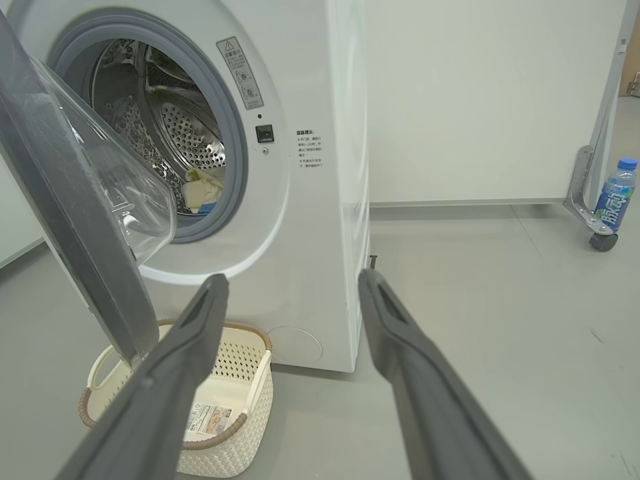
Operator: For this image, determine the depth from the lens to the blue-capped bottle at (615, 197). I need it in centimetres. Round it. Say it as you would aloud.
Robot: ninety-three centimetres
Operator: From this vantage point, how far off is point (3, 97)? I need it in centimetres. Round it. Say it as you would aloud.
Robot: sixteen centimetres
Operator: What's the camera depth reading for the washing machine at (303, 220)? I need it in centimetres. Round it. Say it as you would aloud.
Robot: forty-five centimetres
